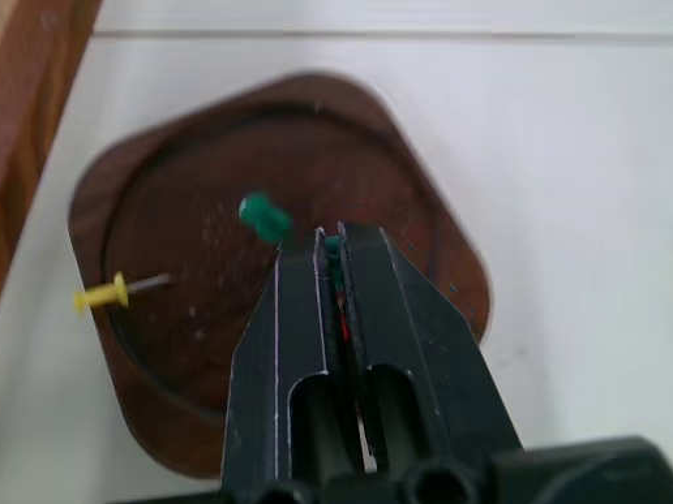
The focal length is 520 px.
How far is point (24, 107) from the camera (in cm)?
14.4
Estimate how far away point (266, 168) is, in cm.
14.1
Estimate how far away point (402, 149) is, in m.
0.144
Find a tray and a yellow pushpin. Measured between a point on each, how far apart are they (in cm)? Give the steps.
Tray: pixel (193, 177), depth ≈ 14.0 cm
Yellow pushpin: pixel (108, 296), depth ≈ 12.2 cm
Gap across the image ≈ 3.5 cm
Depth gap = 14.0 − 12.2 = 1.8 cm
Distance = √(gap across the image² + depth gap²) = √(3.5² + 1.8²) = 3.9 cm
